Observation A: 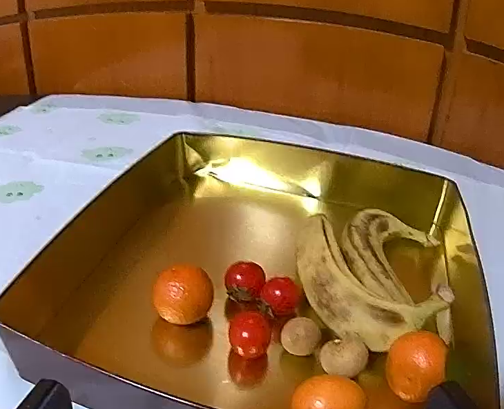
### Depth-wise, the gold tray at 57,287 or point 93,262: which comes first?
gold tray at 57,287

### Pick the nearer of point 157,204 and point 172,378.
point 172,378

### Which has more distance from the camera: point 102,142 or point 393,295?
point 102,142

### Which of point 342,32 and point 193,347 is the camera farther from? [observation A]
point 342,32

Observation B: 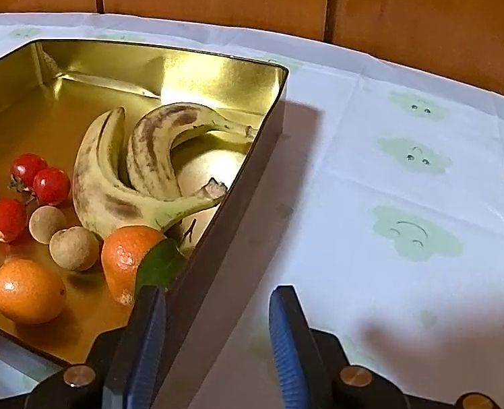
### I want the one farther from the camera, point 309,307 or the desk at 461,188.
desk at 461,188

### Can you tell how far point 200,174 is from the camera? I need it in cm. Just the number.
30.1

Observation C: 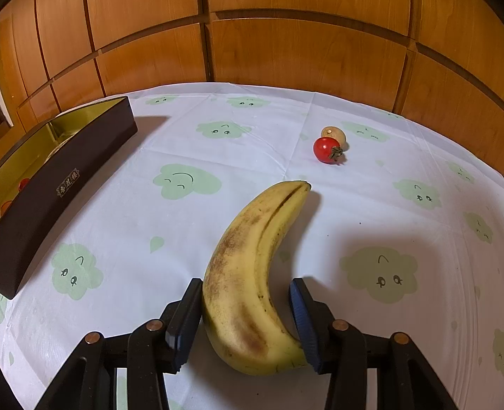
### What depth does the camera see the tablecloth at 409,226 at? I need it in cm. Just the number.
15.3

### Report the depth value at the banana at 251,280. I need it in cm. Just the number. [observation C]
9.7

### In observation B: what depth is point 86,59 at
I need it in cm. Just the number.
37.6

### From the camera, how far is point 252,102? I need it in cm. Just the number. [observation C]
31.5

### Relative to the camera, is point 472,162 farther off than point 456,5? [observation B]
no

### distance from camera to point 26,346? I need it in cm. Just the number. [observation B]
13.5

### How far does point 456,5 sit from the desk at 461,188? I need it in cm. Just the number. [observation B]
26.2

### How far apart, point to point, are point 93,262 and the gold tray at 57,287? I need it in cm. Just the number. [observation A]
4.7

